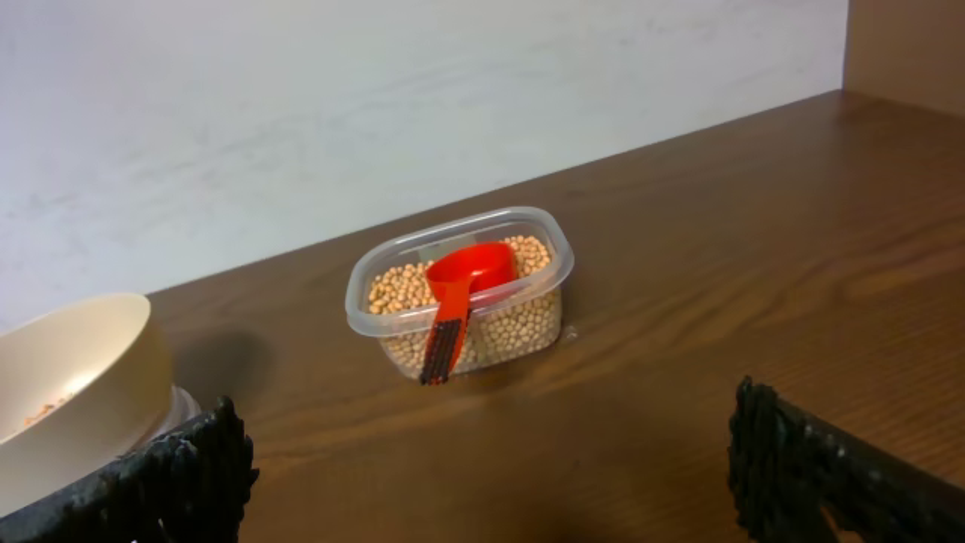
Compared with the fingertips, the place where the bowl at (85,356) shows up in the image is higher.
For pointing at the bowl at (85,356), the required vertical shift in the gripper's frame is down.
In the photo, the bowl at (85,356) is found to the left of the gripper.
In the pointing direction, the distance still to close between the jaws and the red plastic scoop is 24.9 cm.
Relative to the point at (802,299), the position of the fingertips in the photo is lower.
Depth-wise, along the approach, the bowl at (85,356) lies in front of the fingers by 23.8 cm.
